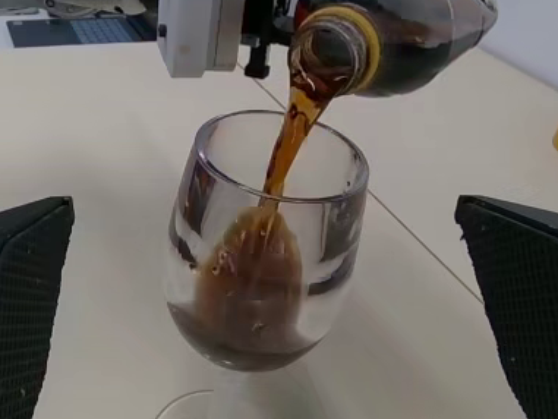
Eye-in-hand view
drink position in the image:
[283, 147]
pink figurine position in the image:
not visible
Euclidean distance pixel [547, 323] to pixel [150, 2] (centimetres):
24.5
pixel [150, 393] depth value (centimetres):
30.8
